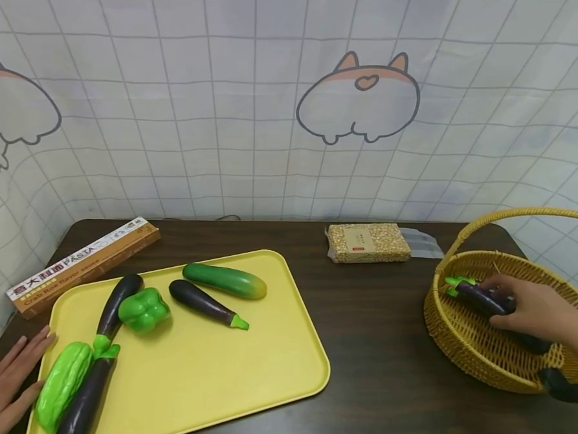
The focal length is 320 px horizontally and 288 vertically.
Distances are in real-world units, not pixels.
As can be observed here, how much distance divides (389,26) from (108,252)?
65.0 centimetres

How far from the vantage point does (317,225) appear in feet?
2.62

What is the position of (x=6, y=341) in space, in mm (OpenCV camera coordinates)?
(-476, 232, 515)

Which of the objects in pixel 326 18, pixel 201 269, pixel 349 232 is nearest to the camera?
pixel 326 18

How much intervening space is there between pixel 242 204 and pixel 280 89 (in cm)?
31.6

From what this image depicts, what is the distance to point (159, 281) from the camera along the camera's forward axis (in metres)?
0.60

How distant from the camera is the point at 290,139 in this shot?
611 millimetres

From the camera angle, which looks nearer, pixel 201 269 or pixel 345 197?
pixel 201 269

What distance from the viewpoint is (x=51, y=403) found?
0.42 metres

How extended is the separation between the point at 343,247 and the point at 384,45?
1.299 ft

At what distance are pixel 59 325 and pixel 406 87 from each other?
0.74 metres

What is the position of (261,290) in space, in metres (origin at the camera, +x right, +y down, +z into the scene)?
(-0.051, 0.151, 0.595)

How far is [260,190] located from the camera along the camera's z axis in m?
0.72

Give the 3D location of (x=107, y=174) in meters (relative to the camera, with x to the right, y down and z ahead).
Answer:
(-0.376, -0.098, 0.643)

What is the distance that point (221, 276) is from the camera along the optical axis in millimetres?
608

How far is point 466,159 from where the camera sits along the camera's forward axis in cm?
66.0

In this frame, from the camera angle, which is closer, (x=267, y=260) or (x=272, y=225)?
(x=267, y=260)

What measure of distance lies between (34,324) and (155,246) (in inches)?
10.14

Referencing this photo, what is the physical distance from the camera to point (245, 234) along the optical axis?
738mm

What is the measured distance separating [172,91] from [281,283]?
0.42 meters

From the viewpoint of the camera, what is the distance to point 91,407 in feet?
1.42

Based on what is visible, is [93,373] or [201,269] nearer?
[93,373]

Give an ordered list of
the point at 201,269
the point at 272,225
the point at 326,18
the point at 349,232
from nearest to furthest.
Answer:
the point at 326,18 → the point at 201,269 → the point at 349,232 → the point at 272,225
